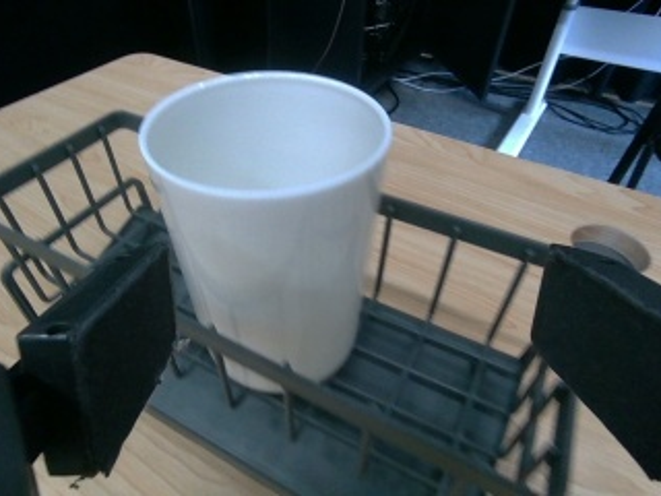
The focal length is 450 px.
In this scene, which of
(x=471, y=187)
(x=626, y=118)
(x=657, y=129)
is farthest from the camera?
(x=626, y=118)

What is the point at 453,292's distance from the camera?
0.286 m

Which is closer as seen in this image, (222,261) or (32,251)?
(222,261)

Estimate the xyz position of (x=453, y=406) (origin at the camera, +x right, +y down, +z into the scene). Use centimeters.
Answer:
(5.1, 6.6, 18.9)

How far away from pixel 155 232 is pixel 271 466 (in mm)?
141

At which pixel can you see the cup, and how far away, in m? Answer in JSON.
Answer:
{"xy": [271, 218], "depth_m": 0.111}

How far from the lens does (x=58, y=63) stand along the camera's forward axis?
38.40 inches

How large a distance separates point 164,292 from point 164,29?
4.541ft

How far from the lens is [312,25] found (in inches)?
51.87

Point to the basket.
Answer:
(58,195)

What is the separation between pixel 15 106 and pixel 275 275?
46.8cm

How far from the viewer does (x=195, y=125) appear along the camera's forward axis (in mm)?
151

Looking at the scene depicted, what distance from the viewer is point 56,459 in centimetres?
6.2

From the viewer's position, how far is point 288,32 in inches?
51.64

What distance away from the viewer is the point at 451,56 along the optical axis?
1.685m

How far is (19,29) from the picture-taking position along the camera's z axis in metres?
0.869

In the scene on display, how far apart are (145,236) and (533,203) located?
28.3 cm

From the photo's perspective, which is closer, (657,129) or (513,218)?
(513,218)

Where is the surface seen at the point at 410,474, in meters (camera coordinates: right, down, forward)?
(0.031, 0.090, 0.180)
